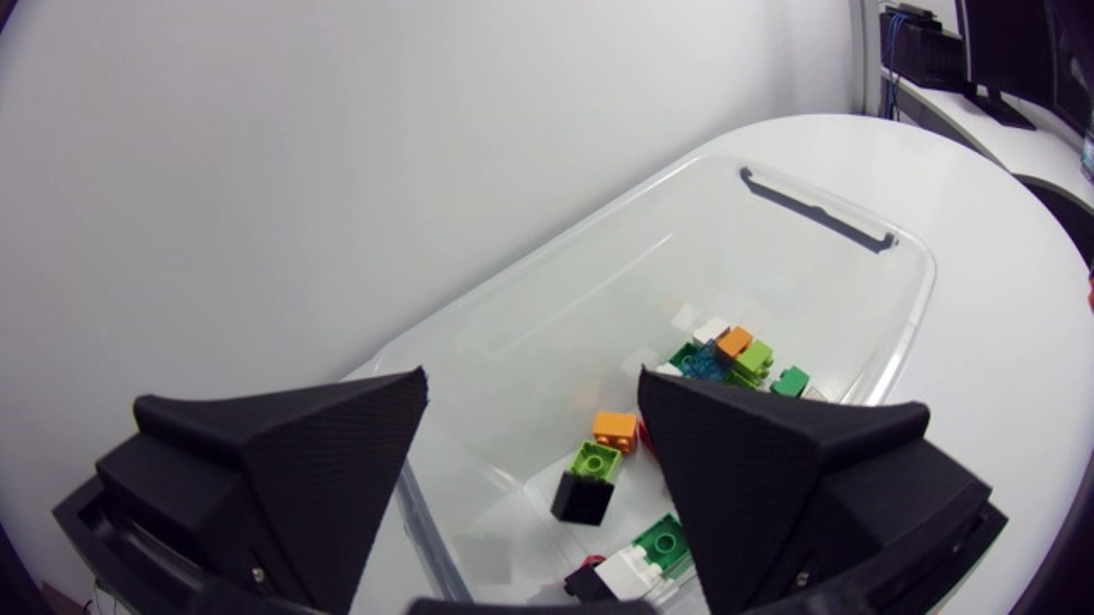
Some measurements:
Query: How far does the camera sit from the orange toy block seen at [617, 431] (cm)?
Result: About 27.1 cm
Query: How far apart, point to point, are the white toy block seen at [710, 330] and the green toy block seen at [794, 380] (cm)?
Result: About 8.8 cm
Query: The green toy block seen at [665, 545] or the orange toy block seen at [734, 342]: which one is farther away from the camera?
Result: The orange toy block
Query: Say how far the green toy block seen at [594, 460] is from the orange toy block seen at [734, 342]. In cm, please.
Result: About 15.0 cm
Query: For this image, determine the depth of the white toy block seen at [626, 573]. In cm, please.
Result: About 16.4 cm
